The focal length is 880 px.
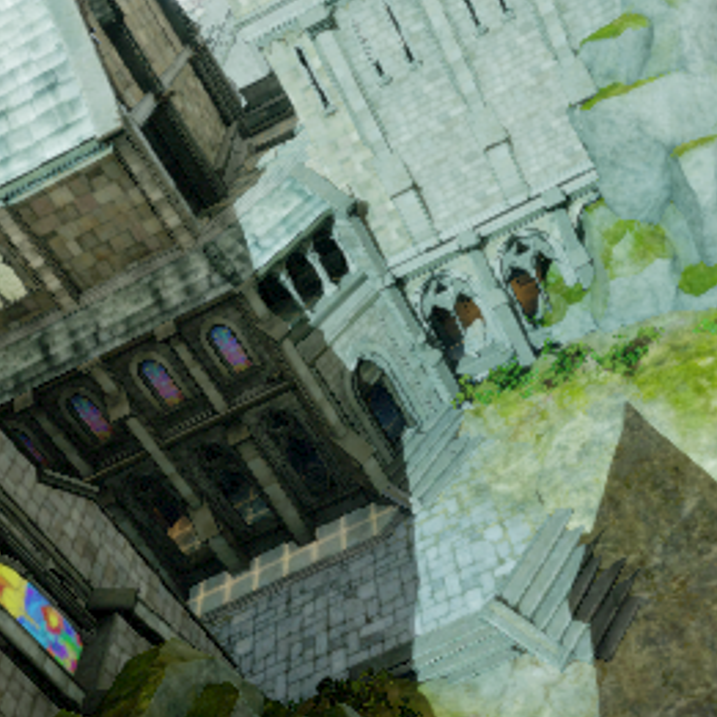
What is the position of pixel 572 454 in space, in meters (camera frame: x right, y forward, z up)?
(6.76, 27.15, -2.97)

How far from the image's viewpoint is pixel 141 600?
22.8 meters

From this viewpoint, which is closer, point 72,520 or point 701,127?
point 72,520

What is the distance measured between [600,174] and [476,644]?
615 inches

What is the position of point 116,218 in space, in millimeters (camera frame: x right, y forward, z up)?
(-7197, 26966, 4260)

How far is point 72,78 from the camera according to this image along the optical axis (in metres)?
25.9

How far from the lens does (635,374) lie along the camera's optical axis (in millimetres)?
28154

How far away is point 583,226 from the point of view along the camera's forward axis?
99.5ft

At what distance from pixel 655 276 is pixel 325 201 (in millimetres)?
11295

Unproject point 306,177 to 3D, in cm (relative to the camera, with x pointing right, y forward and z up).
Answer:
(-165, 2916, 604)

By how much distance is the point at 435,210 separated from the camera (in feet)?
97.6

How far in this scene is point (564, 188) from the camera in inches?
1149

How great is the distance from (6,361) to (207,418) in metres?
6.44

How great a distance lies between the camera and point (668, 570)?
2344 cm

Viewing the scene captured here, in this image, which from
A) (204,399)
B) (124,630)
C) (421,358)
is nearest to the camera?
(124,630)

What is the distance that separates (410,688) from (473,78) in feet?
60.7

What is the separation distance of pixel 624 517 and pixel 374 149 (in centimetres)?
1403

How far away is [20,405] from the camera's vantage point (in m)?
28.0

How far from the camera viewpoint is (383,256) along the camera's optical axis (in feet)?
99.8

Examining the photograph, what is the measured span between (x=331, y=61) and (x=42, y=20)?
8.50 metres

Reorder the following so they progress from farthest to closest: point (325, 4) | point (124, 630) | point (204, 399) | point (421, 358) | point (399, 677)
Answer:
point (421, 358) > point (204, 399) > point (325, 4) > point (399, 677) > point (124, 630)

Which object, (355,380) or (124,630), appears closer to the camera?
(124,630)

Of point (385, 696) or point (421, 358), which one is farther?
point (421, 358)
